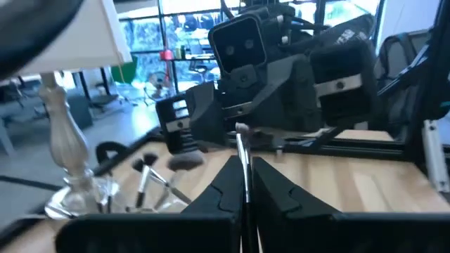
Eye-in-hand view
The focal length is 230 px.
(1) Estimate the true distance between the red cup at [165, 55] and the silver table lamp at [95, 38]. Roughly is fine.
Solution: roughly 4528 millimeters
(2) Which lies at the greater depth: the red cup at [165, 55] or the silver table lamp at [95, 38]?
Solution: the red cup
